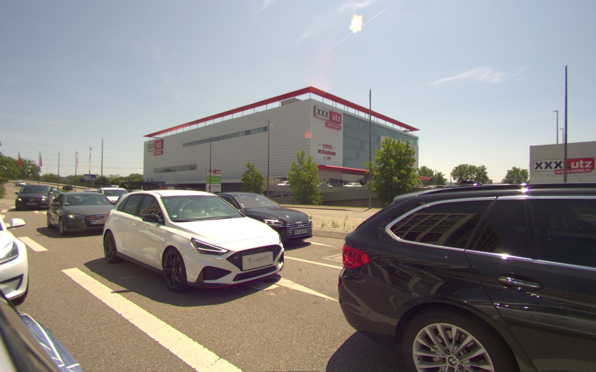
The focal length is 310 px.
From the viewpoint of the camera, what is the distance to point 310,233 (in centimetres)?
786

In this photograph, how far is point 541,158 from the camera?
29748 mm

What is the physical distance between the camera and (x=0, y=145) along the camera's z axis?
5755cm

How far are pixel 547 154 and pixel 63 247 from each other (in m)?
37.2

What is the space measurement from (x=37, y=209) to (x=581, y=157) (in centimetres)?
4457

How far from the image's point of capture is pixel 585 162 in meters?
27.5

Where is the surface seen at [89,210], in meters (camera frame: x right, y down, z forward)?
(-6.69, 0.82, 10.18)

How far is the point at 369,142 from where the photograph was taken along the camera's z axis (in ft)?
100

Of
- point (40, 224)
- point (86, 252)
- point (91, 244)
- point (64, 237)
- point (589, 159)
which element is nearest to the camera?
point (86, 252)

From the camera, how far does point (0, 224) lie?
450cm

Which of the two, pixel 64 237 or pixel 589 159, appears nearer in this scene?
pixel 64 237

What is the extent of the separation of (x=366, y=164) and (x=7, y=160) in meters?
85.0

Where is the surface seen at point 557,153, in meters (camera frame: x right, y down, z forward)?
(24.65, -2.85, 28.90)

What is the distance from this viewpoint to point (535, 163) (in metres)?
30.1

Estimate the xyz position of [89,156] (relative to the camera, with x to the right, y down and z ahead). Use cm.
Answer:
(-4851, -657, 7363)

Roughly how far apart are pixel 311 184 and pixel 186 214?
36.8 metres

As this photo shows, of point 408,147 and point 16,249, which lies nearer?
point 16,249

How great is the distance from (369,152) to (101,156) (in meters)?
54.8

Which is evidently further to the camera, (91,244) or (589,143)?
(589,143)

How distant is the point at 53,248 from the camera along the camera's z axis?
7.94 meters

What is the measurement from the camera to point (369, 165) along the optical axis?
30.6 metres

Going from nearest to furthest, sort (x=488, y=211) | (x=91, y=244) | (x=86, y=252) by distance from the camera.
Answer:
1. (x=488, y=211)
2. (x=86, y=252)
3. (x=91, y=244)

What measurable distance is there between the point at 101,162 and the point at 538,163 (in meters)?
69.0
